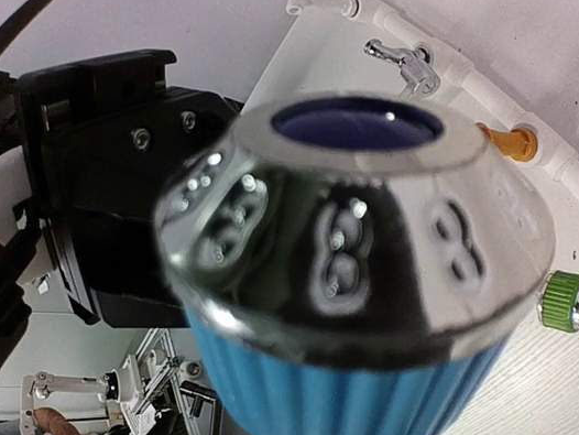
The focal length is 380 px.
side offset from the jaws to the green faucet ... 0.179 meters to the right
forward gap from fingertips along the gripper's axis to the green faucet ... 0.076 meters
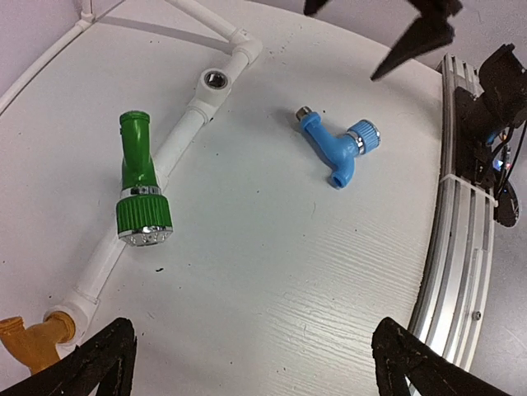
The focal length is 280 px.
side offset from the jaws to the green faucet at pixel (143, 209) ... 0.073 meters to the left
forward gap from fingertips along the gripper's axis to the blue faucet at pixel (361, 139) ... 0.244 meters
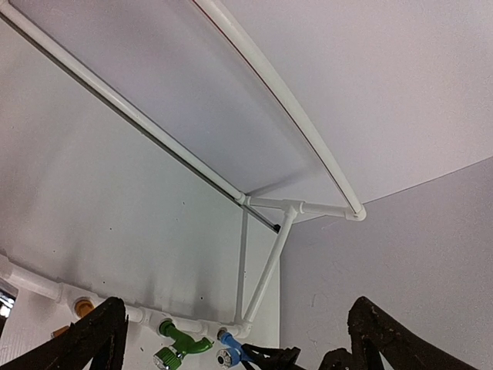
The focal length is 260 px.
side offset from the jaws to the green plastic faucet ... 0.102 meters to the left
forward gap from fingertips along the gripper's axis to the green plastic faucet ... 0.103 meters
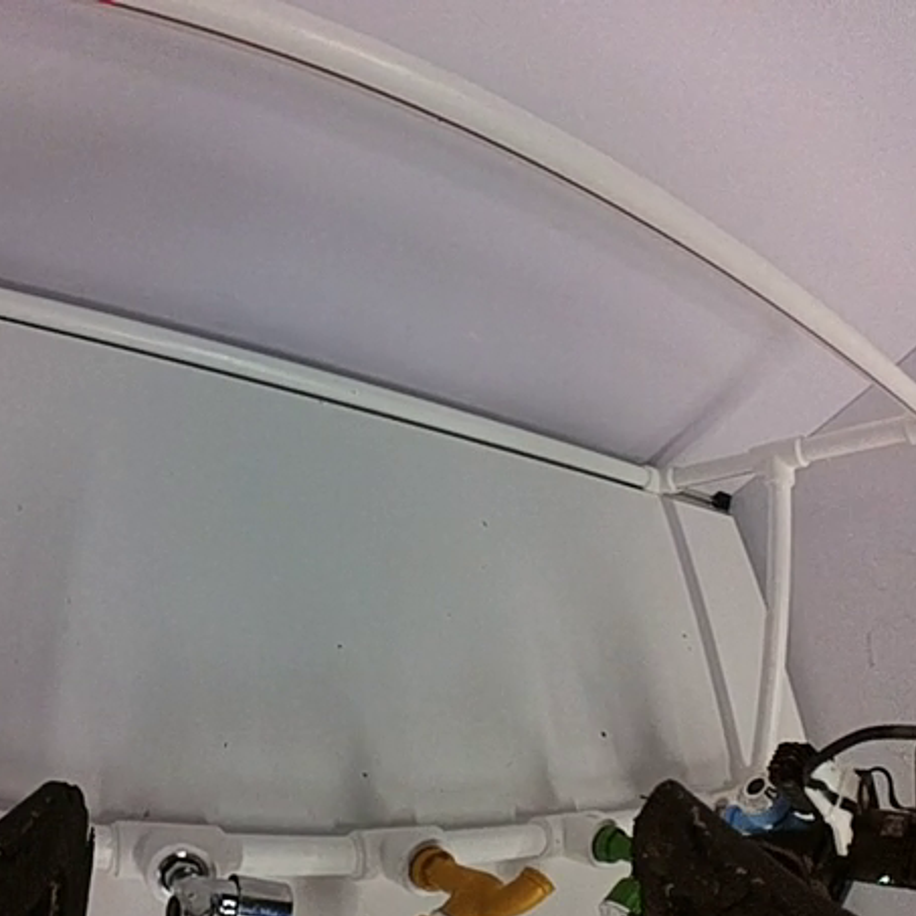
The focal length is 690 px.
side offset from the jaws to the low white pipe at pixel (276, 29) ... 0.038 meters to the left
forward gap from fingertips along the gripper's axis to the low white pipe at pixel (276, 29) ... 0.225 meters
